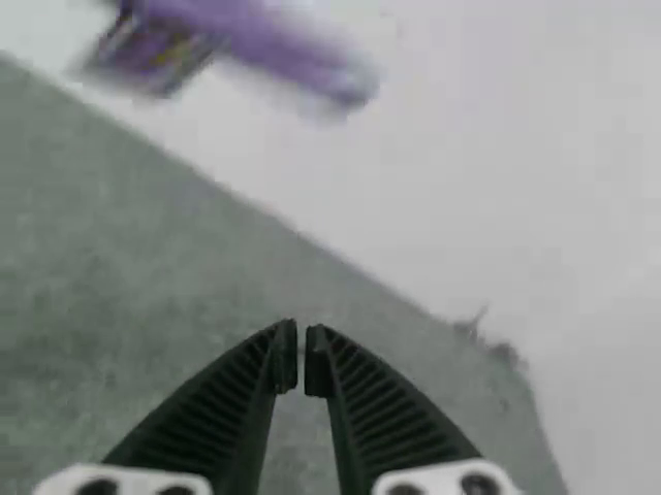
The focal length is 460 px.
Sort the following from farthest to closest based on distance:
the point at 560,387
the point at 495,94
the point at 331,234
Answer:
the point at 560,387 → the point at 331,234 → the point at 495,94

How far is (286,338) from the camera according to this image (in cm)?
11.6

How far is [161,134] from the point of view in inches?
17.56

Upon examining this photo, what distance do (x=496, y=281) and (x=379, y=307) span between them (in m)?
0.157

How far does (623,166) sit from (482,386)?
29.3 centimetres

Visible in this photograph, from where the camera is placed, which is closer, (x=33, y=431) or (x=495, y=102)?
(x=33, y=431)

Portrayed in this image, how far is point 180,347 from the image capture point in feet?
1.003

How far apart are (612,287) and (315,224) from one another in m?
0.387

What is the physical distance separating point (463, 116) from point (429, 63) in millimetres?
63

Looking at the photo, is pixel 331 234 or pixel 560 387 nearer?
pixel 331 234

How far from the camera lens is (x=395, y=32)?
407 mm

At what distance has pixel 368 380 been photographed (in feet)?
0.326

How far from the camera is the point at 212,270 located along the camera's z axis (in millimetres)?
381

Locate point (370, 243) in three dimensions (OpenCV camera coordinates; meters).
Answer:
(0.033, -0.005, 0.531)

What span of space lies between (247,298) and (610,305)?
47.7cm

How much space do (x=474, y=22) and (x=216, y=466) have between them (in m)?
0.427

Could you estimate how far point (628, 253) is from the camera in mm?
563

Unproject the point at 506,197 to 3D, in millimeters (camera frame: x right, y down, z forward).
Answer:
(180, -55, 509)

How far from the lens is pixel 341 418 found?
9.2cm

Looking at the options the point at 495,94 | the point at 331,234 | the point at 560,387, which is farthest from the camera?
the point at 560,387

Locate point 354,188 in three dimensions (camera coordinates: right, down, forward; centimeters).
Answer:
(1.4, -6.3, 49.0)

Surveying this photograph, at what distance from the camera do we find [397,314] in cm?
54.9

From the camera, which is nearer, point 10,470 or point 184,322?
point 10,470
